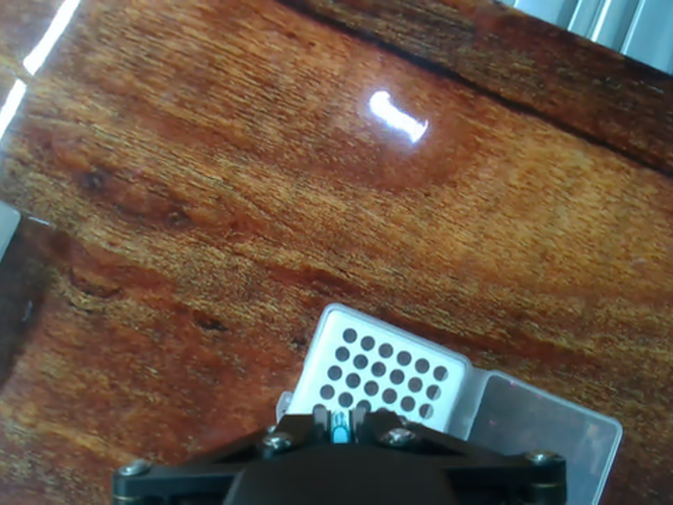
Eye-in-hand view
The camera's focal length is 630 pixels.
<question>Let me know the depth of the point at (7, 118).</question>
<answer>roughly 40.6 centimetres</answer>
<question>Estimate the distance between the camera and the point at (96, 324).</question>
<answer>roughly 39.2 centimetres</answer>
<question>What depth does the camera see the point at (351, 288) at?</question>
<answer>roughly 40.0 centimetres</answer>
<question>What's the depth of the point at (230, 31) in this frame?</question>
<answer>roughly 41.7 centimetres</answer>
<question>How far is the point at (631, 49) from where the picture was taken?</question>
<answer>roughly 42.7 centimetres</answer>
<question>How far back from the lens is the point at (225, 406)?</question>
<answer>roughly 38.9 centimetres</answer>
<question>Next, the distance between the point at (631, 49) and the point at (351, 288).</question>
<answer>roughly 25.1 centimetres</answer>
